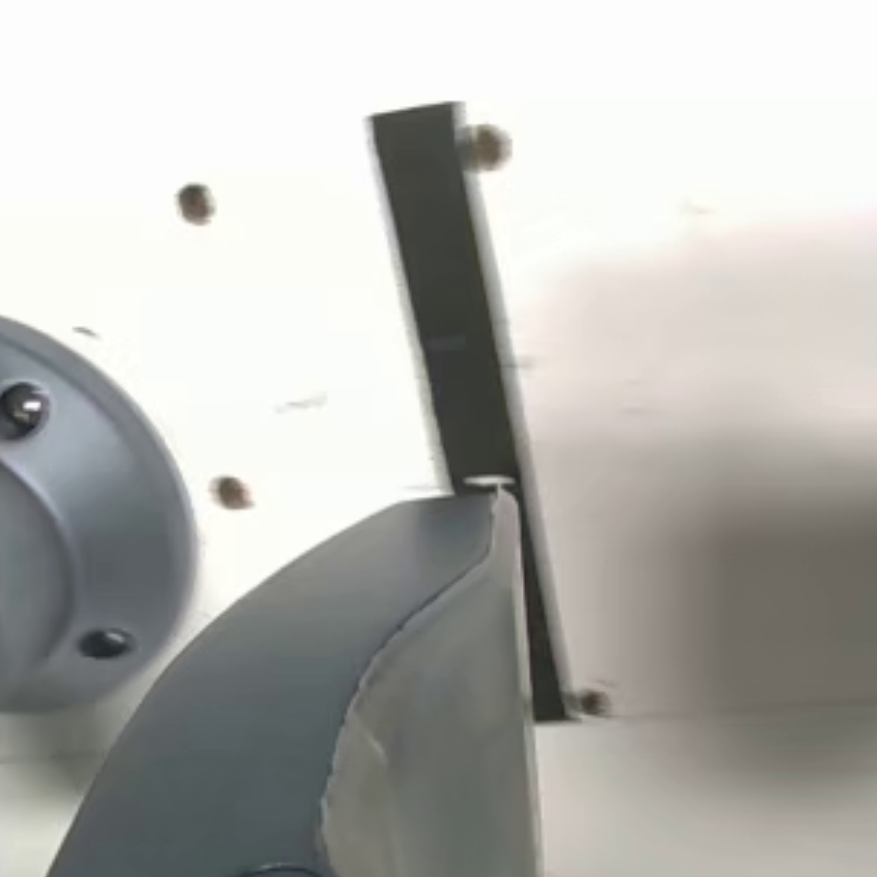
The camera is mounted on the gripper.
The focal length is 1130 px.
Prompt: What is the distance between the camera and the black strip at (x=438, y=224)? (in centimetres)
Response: 23.7 cm

